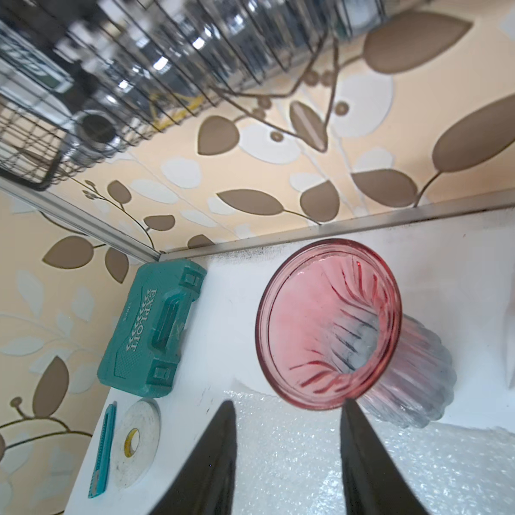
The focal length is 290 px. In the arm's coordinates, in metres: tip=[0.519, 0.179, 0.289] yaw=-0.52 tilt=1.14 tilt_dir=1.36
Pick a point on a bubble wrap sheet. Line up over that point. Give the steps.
Bubble wrap sheet: at (469, 471)
Spot straight below the gripper: (436, 446)
Gap right in the image ≈ 0.024 m
Gap up in the image ≈ -0.018 m
Image right, in the arm's axes = (cos(yaw), sin(yaw)) = (cos(-0.52), sin(-0.52)) = (0.868, -0.497)
Image up, in the arm's axes = (-sin(yaw), cos(yaw)) = (0.497, 0.868)
Move = gap right * image right + gap up * image up = 0.024 * (0.868, -0.497) + (-0.018) * (0.497, 0.868) = (0.012, -0.028) m
Target = tip + move = (0.519, 0.179) + (0.012, -0.028) = (0.531, 0.151) m
Length of the move = sqrt(0.012^2 + (-0.028)^2) = 0.030 m
Lined up before the move (within 0.02 m)? 0.030 >= 0.02, so no
